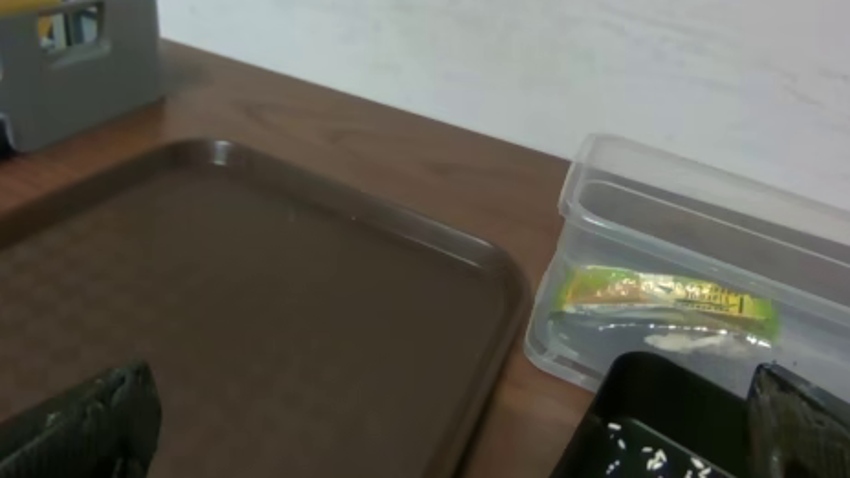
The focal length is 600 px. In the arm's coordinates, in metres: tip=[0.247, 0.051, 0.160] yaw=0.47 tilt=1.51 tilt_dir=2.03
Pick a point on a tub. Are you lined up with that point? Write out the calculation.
Tub: at (781, 237)
Spot straight below the gripper: below the picture
Gap right in the picture ≈ 0.233 m
Gap up in the picture ≈ 0.257 m
Picture right, in the arm's axes = (cos(yaw), sin(yaw)) = (cos(0.47), sin(0.47)) = (0.892, 0.453)
Picture up, in the arm's axes = (-sin(yaw), cos(yaw)) = (-0.453, 0.892)
Move = gap right × picture right + gap up × picture up = 0.233 × (0.892, 0.453) + 0.257 × (-0.453, 0.892) = (0.091, 0.335) m
New position = tip + move = (0.247, 0.051) + (0.091, 0.335) = (0.338, 0.386) m
Distance to move = √(0.091² + 0.335²) = 0.347 m
Lined up (within 0.02 m)? 0.347 ≥ 0.02, so no
